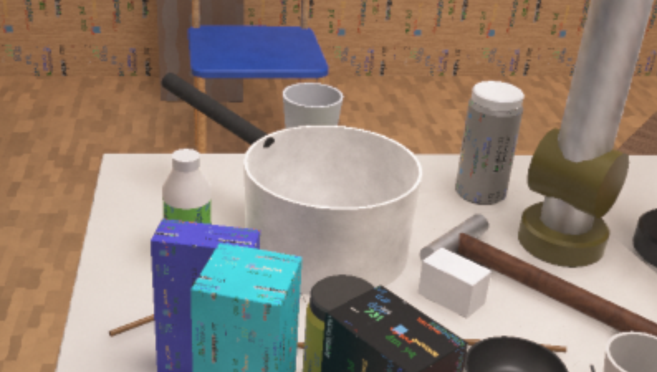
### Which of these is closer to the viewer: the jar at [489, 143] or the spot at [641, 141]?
Going with the jar at [489, 143].

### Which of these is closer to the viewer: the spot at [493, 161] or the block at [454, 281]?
Going with the block at [454, 281].

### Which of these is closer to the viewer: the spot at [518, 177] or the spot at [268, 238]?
Going with the spot at [268, 238].

